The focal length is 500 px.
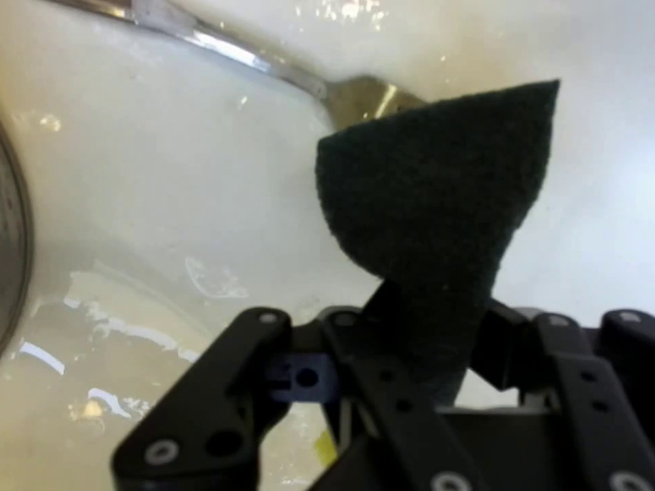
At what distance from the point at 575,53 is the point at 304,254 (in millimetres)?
139

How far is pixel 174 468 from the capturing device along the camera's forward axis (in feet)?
0.261

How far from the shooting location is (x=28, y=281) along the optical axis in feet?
0.634

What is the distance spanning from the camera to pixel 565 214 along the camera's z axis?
22.2 centimetres

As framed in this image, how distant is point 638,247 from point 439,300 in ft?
0.506

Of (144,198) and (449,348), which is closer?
(449,348)

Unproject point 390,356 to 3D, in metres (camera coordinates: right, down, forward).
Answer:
(0.013, 0.023, 0.104)

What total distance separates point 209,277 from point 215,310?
0.048 ft

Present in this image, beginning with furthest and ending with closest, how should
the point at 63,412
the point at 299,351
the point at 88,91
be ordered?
the point at 63,412 > the point at 88,91 > the point at 299,351

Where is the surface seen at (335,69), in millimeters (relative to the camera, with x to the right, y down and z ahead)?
(3, -68, 195)

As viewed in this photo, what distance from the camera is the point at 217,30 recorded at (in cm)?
18.5

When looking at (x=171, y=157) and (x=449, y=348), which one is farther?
(x=171, y=157)

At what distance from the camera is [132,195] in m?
0.194

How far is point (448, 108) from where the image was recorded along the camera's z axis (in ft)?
0.385

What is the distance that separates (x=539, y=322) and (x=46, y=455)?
0.659ft

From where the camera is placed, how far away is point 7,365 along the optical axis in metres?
0.198

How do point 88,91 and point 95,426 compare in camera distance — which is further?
point 95,426

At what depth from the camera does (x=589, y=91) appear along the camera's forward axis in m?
0.211

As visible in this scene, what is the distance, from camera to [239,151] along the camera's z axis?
19.6cm

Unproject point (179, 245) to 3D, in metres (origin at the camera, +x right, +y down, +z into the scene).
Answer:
(-0.059, 0.000, 0.201)

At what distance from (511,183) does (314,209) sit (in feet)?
0.336

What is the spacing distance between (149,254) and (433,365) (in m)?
0.137

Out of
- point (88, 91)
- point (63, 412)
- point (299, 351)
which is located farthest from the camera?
point (63, 412)
